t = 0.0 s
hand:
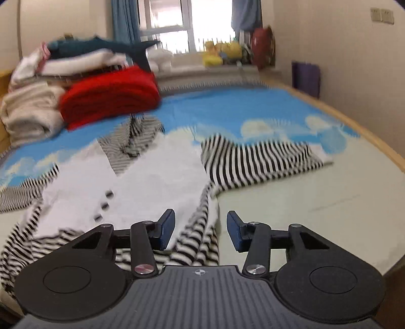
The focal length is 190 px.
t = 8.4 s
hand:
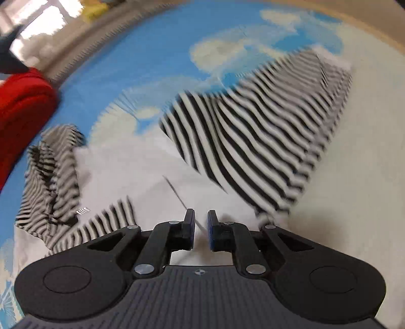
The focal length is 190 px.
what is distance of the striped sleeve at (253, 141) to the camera 22.9 centimetres.
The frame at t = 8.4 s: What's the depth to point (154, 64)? 40.7 centimetres.
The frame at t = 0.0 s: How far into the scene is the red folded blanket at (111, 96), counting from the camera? 85.6 centimetres.
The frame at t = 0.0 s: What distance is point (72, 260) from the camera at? 5.2 centimetres.
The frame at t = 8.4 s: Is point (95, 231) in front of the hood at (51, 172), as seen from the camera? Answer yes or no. Yes.
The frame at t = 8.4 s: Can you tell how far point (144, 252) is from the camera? 6.8 centimetres.
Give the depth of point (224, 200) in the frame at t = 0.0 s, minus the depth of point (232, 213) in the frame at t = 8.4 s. 21.5 centimetres.
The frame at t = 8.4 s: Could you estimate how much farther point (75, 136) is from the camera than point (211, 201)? 10.1 centimetres.
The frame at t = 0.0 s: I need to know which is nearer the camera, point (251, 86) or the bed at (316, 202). The bed at (316, 202).
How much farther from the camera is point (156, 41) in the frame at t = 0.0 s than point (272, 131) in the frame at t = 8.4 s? 63.4 centimetres.
